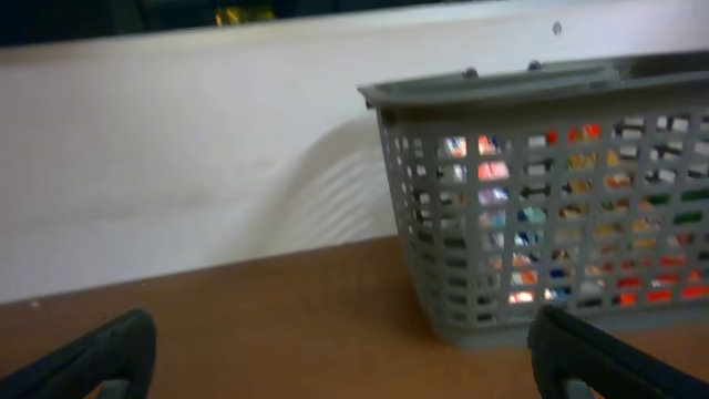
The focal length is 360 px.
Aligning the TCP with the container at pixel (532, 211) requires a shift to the right.
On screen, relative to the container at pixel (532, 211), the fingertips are lower.
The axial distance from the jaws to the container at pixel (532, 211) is 21.1cm.
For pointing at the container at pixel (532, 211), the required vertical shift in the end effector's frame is down.
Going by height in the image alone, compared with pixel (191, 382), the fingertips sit higher.
